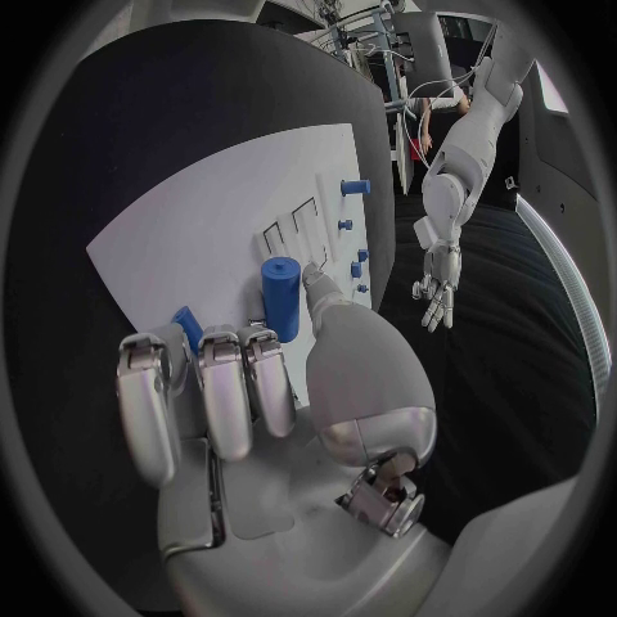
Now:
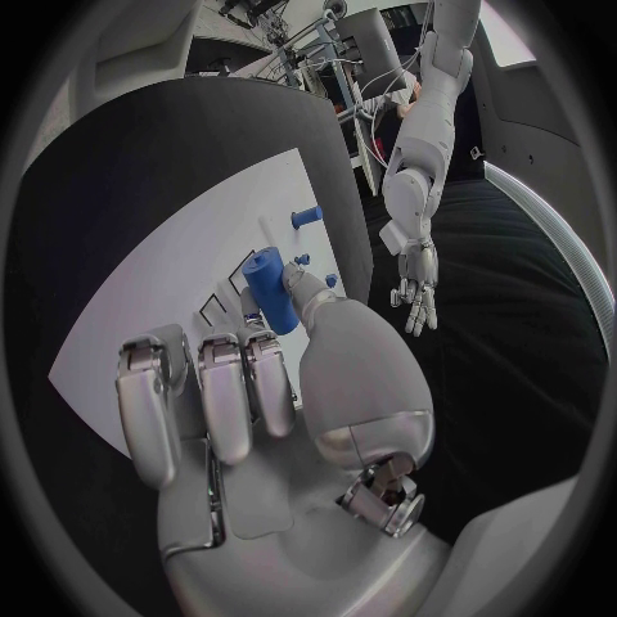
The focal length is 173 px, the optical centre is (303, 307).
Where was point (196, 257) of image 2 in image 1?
[260, 187]
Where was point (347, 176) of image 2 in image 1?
[386, 166]
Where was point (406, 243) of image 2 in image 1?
[436, 242]
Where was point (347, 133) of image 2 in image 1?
[389, 124]
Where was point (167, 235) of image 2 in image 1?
[238, 158]
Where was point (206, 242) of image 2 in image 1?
[270, 177]
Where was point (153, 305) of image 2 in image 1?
[215, 215]
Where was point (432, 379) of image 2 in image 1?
[431, 386]
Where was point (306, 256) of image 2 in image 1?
[350, 222]
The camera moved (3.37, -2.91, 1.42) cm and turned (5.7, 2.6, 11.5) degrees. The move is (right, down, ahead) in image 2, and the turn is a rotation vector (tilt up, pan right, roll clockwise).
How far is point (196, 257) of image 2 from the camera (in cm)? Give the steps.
Match in image 1: (260, 187)
Lens distortion: too large to triangulate
Estimated depth ≈ 13.6 cm
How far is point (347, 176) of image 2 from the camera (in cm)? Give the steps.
Match in image 1: (386, 166)
Lens distortion: too large to triangulate
Estimated depth ≈ 51.1 cm
